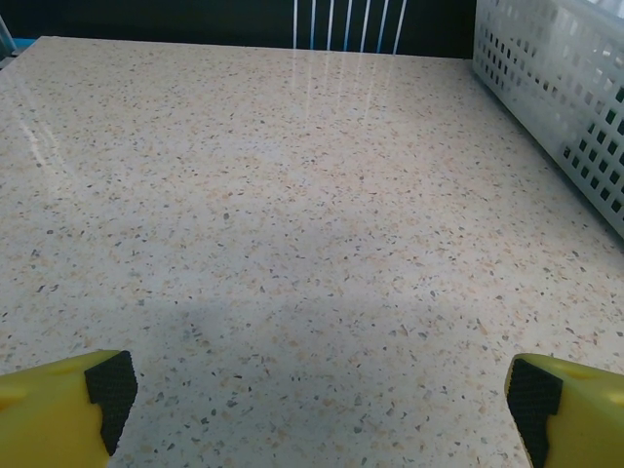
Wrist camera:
Input: Vertical offset of the basket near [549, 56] w.r.t. gripper axis, end-effector frame. Report lengths in centimeters.
Output: Target offset 6.4 centimeters up.
Input: How much further along its pointing direction must the tool tip go to reach the level of the basket? Report lengths in centimeters.
Output: The basket: 22.3 centimeters.
